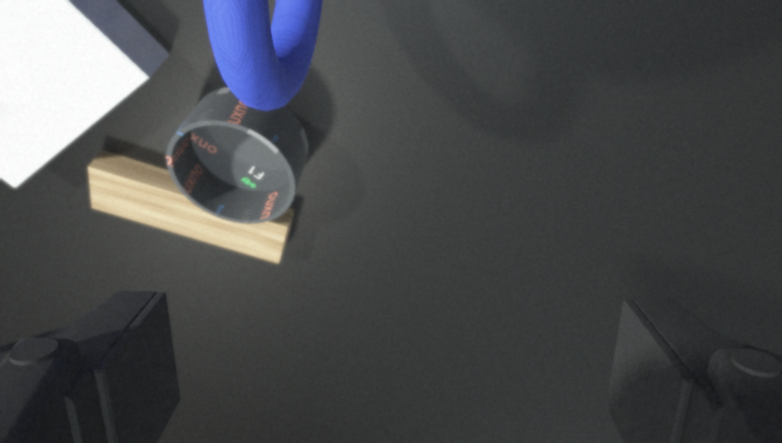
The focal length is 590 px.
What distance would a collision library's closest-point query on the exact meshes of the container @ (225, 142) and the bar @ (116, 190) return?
0.2 inches
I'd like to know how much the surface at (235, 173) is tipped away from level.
0 degrees
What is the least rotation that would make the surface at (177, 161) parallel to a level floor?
89 degrees
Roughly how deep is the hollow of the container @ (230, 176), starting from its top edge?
0.6 inches
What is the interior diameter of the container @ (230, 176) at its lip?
1.4 inches
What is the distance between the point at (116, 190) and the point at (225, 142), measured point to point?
1.8 inches
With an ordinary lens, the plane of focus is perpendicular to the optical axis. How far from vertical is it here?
46 degrees
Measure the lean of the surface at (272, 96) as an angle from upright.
30 degrees
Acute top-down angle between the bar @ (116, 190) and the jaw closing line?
16 degrees
